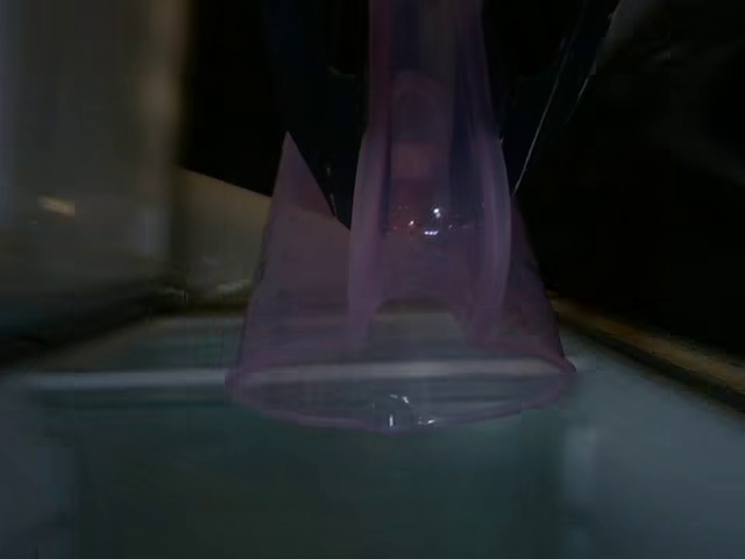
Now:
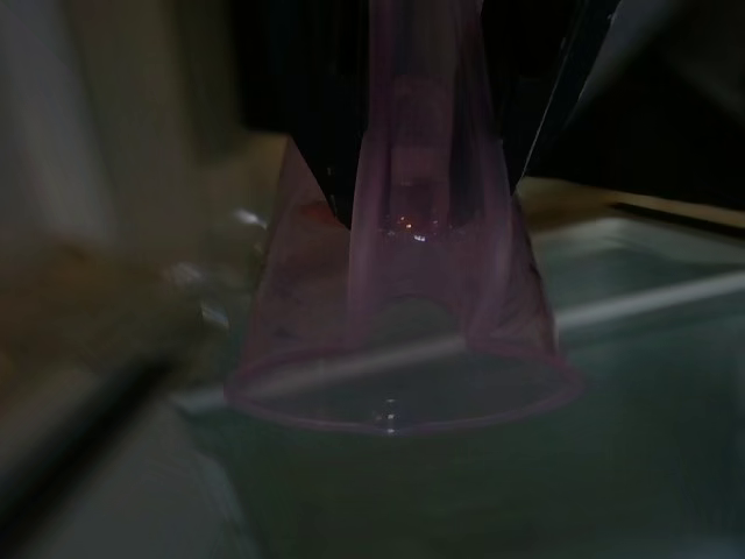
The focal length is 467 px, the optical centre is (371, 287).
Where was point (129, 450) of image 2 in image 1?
out of view
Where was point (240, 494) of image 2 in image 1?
[88, 503]
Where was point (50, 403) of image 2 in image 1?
out of view
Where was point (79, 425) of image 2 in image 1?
out of view
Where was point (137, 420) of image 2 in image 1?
out of view
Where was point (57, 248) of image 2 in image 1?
out of view
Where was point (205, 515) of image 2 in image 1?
[36, 509]
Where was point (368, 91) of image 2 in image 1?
on the gripper
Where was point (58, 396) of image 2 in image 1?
out of view
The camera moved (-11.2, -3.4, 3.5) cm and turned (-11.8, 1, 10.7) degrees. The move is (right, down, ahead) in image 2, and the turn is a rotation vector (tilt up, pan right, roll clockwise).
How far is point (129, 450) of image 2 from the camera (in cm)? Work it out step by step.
Match in image 1: out of view, so can't triangulate
Estimated depth: about 29.6 cm
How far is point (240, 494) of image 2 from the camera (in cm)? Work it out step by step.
Match in image 1: (88, 503)
Lens distortion: small
Without the rotation = (88, 503) rotated by (11.8, -1, -10.7) degrees = (133, 442)
Disparity in x = 133 - 240 = -107 px
Pixels from centre = 133 - 371 = -238 px
Depth = (focal length * move right - pixels from centre * move ahead) / disparity = (467 * (-11.2) - (-238) * 3.5) / (-107) = (-5230.4 - (-833)) / (-107) = -4397.4 / (-107) = 41.1 cm
